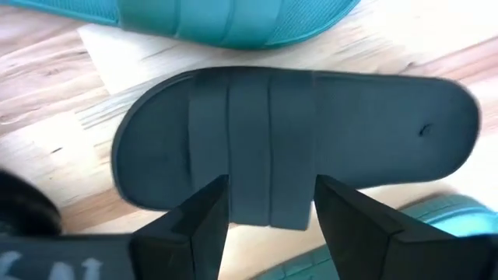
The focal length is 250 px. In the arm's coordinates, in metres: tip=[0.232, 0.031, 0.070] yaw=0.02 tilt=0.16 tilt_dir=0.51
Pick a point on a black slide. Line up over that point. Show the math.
Black slide: at (268, 125)
Spot straight below the gripper: (263, 165)
Error right in the image ≈ 0.003 m
Error up in the image ≈ 0.022 m
Image right, in the arm's axes = (cos(yaw), sin(yaw)) = (cos(0.02), sin(0.02)) = (1.000, 0.020)
Image up, in the arm's axes = (-sin(yaw), cos(yaw)) = (-0.020, 1.000)
Move = error right × image right + error up × image up = 0.003 × (1.000, 0.020) + 0.022 × (-0.020, 1.000) = (0.003, 0.022) m
New position = tip + move = (0.232, 0.031) + (0.003, 0.022) = (0.235, 0.053) m
Length of the move = √(0.003² + 0.022²) = 0.022 m
Lined up before moving (within 0.02 m)? 0.022 ≥ 0.02, so no
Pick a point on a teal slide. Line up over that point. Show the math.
Teal slide: at (247, 24)
Spot straight below the gripper: (263, 165)
Error right in the image ≈ -0.007 m
Error up in the image ≈ 0.071 m
Image right, in the arm's axes = (cos(yaw), sin(yaw)) = (cos(0.02), sin(0.02)) = (1.000, 0.020)
Image up, in the arm's axes = (-sin(yaw), cos(yaw)) = (-0.020, 1.000)
Move = error right × image right + error up × image up = -0.007 × (1.000, 0.020) + 0.071 × (-0.020, 1.000) = (-0.008, 0.071) m
New position = tip + move = (0.232, 0.031) + (-0.008, 0.071) = (0.224, 0.102) m
Length of the move = √((-0.008)² + 0.071²) = 0.071 m
Lined up before moving (within 0.02 m)? 0.071 ≥ 0.02, so no
